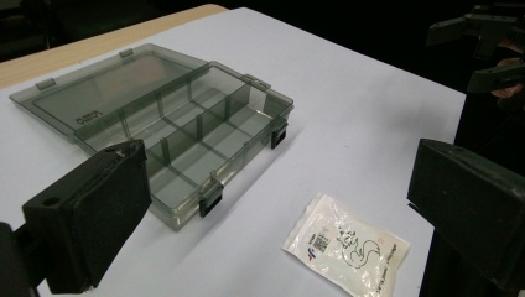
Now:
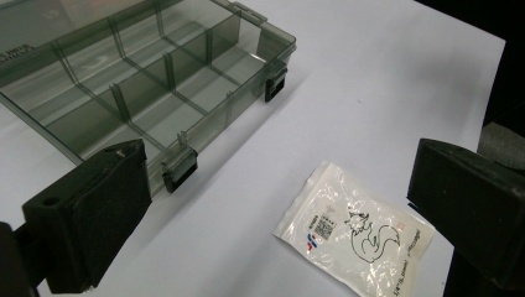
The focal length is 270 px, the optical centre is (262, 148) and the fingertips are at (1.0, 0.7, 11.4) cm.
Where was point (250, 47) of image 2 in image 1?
[258, 107]
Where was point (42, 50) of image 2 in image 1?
[112, 114]
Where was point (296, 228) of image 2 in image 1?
[299, 243]
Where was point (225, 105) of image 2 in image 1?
[243, 151]
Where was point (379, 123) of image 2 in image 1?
[363, 162]
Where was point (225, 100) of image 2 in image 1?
[243, 148]
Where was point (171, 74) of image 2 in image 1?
[200, 130]
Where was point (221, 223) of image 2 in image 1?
[241, 240]
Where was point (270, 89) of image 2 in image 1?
[275, 139]
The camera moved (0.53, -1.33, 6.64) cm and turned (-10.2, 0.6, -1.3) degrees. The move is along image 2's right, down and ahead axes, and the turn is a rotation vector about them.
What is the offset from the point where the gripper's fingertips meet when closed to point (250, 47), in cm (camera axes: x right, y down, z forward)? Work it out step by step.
In image 1: (258, 107)
Lens distortion: small
Corrected for the turn = (258, 107) rotated by (10.2, -0.6, 1.3) degrees = (256, 56)
Disparity in y = 56 - 47 = 9 px, too small to triangulate
Estimated depth ~ 27.9 cm
Right of the camera = (x - centre x) * depth / focal length = (250 - 262) * 27.9 / 270 = -1.2 cm
Down from the camera = (y - centre y) * depth / focal length = (47 - 148) * 27.9 / 270 = -10.4 cm
From the fingertips = (right, down, depth) - fingertips = (-1.2, -10.4, 27.9) - (1.0, 0.7, 11.4) = (-2.2, -11.1, 16.5) cm
Between the fingers? no
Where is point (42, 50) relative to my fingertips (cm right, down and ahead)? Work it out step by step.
In image 1: (112, 114)
Lens distortion: small
Corrected for the turn = (112, 114) rotated by (10.2, -0.6, 1.3) degrees = (103, 59)
Disparity in x = 103 - 42 = 61 px
Pixels from centre = 103 - 262 = -159 px
Depth = (focal length * move right - pixels from centre * move ahead) / disparity = (270 * 0.53 - (-159) * 6.64) / 61 = (143.1 - (-1055.76)) / 61 = 1198.86 / 61 = 19.7 cm
Right of the camera ~ -16.3 cm
Down from the camera ~ -7.3 cm
From the fingertips = (right, down, depth) - fingertips = (-16.3, -7.3, 19.7) - (1.0, 0.7, 11.4) = (-17.3, -8.0, 8.3) cm
Between the fingers? no
